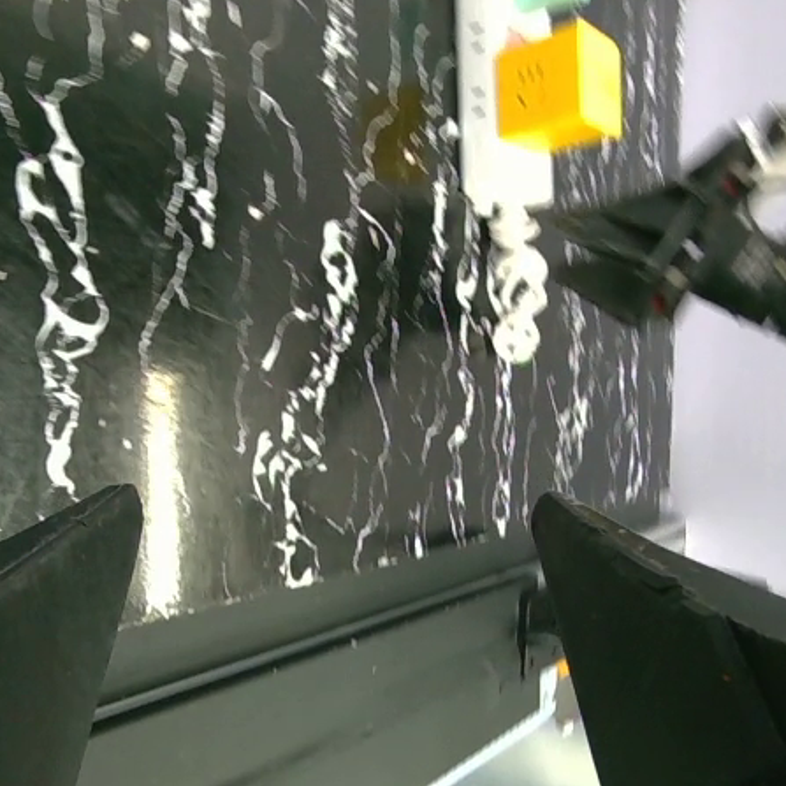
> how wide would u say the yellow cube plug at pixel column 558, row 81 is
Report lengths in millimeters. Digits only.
79
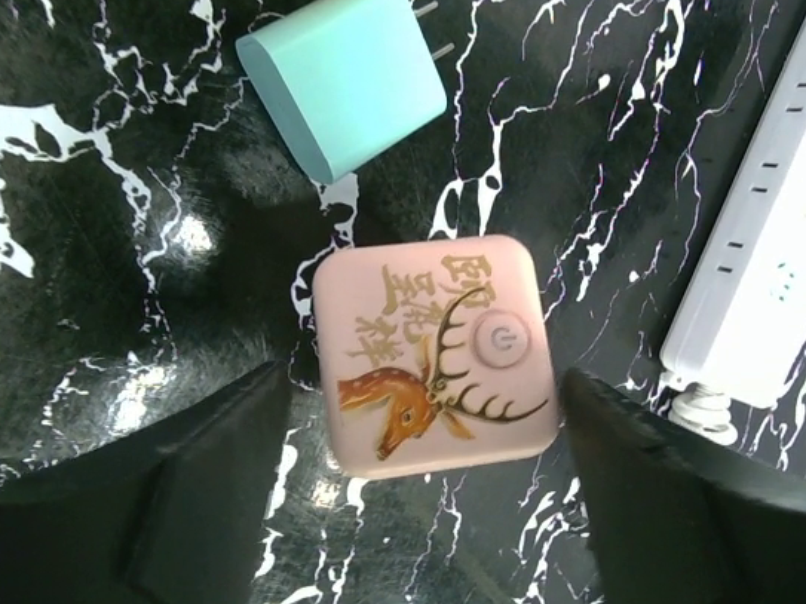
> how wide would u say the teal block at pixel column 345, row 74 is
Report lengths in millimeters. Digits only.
47
